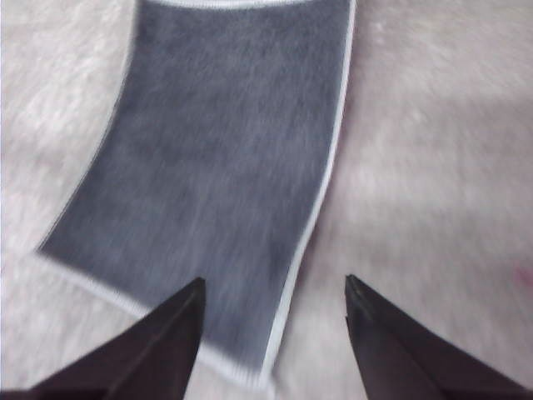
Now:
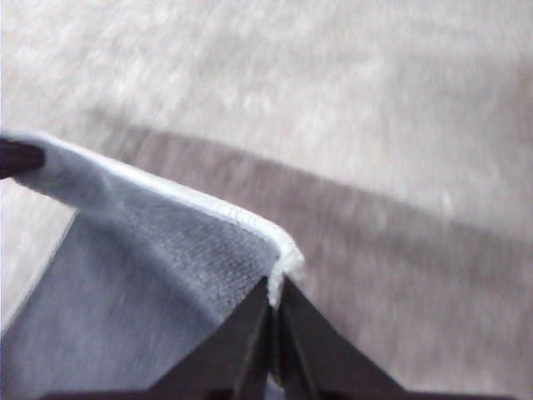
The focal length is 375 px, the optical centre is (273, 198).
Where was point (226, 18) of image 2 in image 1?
out of view
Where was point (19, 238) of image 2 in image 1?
[63, 161]
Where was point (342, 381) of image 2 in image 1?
on the gripper
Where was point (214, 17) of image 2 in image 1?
out of view
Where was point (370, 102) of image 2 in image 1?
out of view
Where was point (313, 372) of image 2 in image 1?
on the gripper
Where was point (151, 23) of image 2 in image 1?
out of view
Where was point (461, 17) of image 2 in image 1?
out of view
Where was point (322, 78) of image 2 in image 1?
out of view
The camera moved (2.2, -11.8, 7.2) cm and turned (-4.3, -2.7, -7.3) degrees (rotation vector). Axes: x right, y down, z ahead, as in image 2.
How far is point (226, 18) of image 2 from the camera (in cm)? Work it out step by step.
In image 1: out of view, so can't triangulate
Estimated depth: about 25.8 cm
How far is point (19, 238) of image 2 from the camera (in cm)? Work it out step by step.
In image 1: (63, 161)
Lens distortion: small
Corrected for the turn = (63, 161) rotated by (4.3, 2.7, 7.3) degrees = (91, 109)
Shift in y = 109 - 238 = -129 px
Pixels from centre = 109 - 198 = -89 px
Depth = (focal length * move down - pixels from centre * move ahead) / shift = (375 * (-11.8) - (-89) * 7.2) / (-129) = (-4425 - (-640.8)) / (-129) = -3784.2 / (-129) = 29.3 cm
